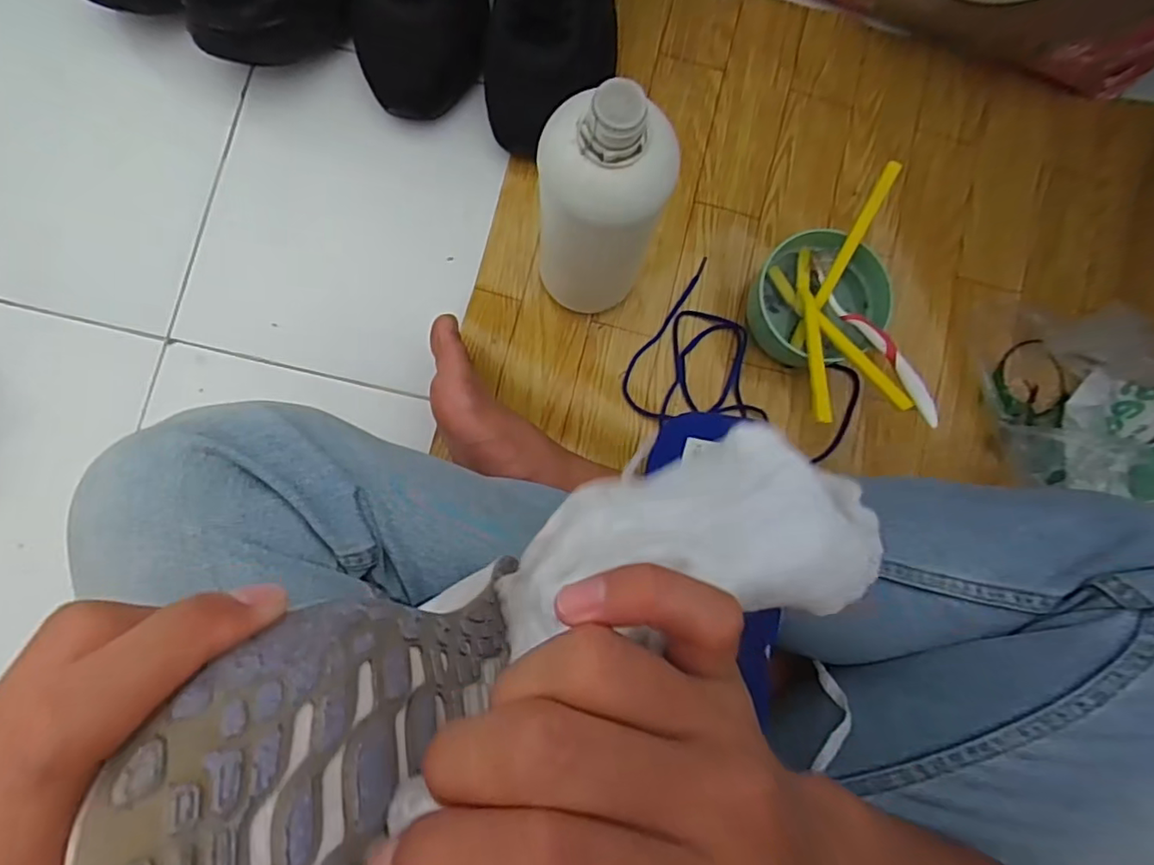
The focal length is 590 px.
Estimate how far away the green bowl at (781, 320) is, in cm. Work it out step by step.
Endpoints: (747, 298), (893, 298)
Actual size: about 12.7 cm
Apparent size = 893 - 747 = 146 px
Distance = focal length * actual size / apparent size = 590 * 12.7 / 146 = 51.3 cm
